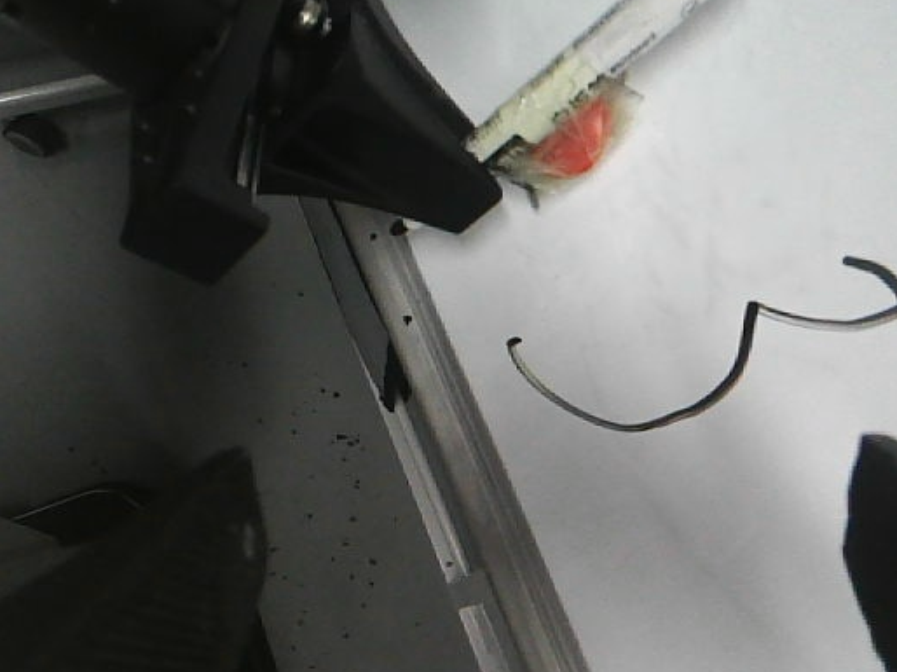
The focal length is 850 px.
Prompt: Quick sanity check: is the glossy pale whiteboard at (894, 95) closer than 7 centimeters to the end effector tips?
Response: no

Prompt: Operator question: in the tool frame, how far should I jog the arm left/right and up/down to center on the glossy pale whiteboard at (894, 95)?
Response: right 8.7 centimeters, up 3.6 centimeters

